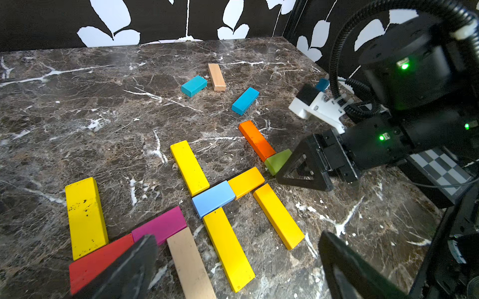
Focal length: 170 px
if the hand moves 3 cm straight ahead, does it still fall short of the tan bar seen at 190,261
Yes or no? yes
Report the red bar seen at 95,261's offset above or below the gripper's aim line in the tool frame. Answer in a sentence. From the hand camera's perspective, the red bar seen at 95,261 is offset from the gripper centerline by 10.1 cm down.
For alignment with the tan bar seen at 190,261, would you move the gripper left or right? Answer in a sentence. For alignment with the tan bar seen at 190,261, the direction of travel is left.
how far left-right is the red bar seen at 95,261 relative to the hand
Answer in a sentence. The side offset from the fingertips to the red bar seen at 95,261 works out to 15.1 cm left.
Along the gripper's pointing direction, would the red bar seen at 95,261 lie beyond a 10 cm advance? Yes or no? no
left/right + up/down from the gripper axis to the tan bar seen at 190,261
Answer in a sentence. To center the tan bar seen at 190,261 on the tool axis, the gripper moves 5.4 cm left and 12.0 cm down.
